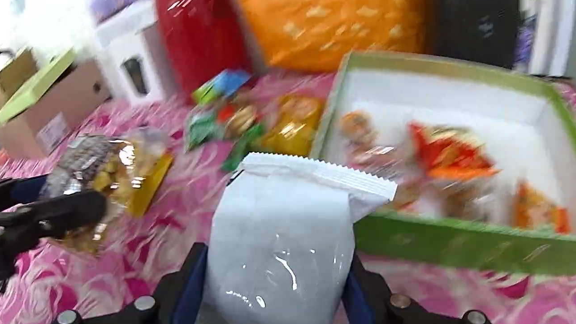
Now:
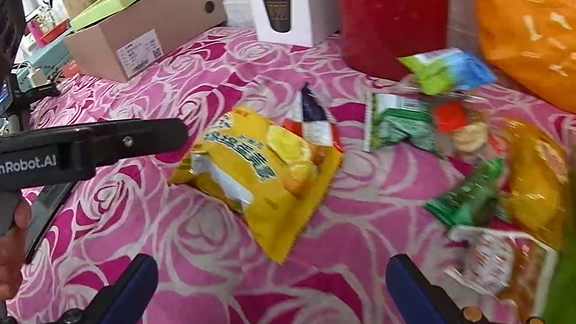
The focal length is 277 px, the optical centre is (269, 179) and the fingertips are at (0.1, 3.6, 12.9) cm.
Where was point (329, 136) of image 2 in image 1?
[161, 149]
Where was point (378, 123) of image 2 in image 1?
[190, 133]
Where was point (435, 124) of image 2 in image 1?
[218, 121]
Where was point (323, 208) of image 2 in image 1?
[162, 188]
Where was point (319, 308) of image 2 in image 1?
[162, 235]
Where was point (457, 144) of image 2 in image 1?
[233, 127]
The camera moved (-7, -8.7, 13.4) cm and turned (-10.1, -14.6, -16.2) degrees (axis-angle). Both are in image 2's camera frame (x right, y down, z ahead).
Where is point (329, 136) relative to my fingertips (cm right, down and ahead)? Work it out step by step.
In image 1: (161, 149)
Lens distortion: too large to triangulate
Depth ≈ 19.8 cm
Right of the camera = (x − centre x) × depth / focal length = (329 − 269) × 19.8 / 277 = 4.3 cm
Down from the camera = (y − centre y) × depth / focal length = (136 − 179) × 19.8 / 277 = -3.1 cm
From the fingertips = (right, down, depth) − fingertips = (4.3, -3.1, 19.8) − (0.1, 3.6, 12.9) = (4.2, -6.7, 6.9) cm
Would closing now pinch that exact spot? no
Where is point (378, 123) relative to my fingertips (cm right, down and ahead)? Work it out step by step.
In image 1: (190, 133)
Lens distortion: too large to triangulate
Depth ≈ 19.9 cm
Right of the camera ≈ 8.4 cm
Down from the camera ≈ -4.3 cm
From the fingertips = (right, down, depth) − fingertips = (8.4, -4.3, 19.9) − (0.1, 3.6, 12.9) = (8.3, -7.9, 7.0) cm
Would closing now pinch that exact spot? no
